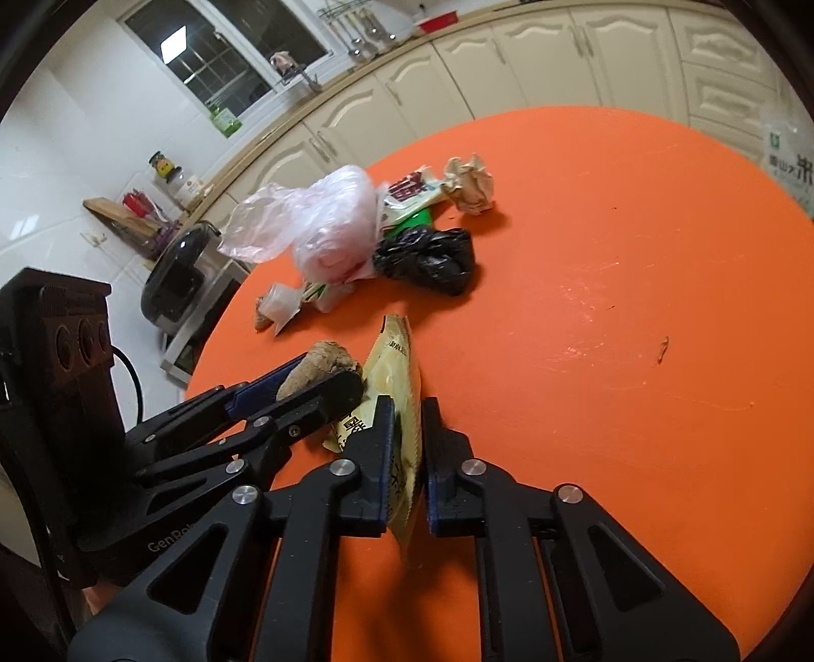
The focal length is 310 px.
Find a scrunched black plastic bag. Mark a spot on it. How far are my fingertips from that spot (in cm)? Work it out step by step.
Where the fingertips would meet: at (406, 417), depth: about 12.9 cm
Scrunched black plastic bag: at (425, 256), depth: about 16.7 cm
Forward = object depth - fingertip depth = 16.7 - 12.9 = 3.8 cm
Right of the fingertips: about 1.1 cm
Down from the fingertips: about -7.7 cm
Straight-line distance = sqrt(forward^2 + right^2 + down^2) = sqrt(3.8^2 + 1.1^2 + (-7.7)^2) = 8.7 cm
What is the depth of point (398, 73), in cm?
117.4
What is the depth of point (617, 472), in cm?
8.2
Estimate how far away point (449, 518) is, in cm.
6.5
